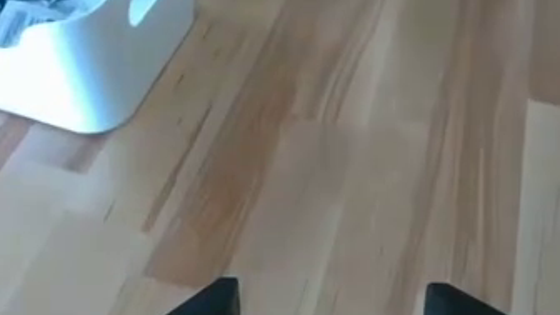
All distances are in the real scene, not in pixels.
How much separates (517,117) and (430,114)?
52 millimetres

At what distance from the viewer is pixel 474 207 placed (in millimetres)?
277

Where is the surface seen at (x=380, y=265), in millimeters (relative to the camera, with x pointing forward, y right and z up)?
(255, 49, -52)

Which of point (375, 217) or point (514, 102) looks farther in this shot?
point (514, 102)

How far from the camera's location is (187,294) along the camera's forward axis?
0.805 ft

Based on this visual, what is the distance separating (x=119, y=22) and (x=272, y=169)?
104mm

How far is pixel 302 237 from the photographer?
26.5 cm

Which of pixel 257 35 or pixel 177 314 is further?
pixel 257 35

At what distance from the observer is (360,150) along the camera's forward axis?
0.985 feet

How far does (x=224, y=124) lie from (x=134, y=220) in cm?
7.6

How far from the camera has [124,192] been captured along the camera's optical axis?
0.280 meters

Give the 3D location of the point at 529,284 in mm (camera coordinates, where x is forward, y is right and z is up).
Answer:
(251, 120, -61)

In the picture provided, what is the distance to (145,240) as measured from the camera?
0.262 meters

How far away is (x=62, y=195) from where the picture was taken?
0.913 ft

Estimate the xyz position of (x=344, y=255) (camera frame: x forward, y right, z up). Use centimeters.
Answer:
(25.9, 3.1, -4.8)

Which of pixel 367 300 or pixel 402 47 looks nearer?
pixel 367 300

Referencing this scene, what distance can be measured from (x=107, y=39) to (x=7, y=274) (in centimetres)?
12.0

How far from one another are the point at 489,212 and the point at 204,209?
0.147 m

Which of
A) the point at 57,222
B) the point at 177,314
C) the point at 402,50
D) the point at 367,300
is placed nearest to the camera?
the point at 177,314

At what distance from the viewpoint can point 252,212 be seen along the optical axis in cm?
27.4

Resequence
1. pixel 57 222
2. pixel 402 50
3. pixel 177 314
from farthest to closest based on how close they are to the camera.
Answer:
1. pixel 402 50
2. pixel 57 222
3. pixel 177 314

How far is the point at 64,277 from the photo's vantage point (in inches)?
9.81

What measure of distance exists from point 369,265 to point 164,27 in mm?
175
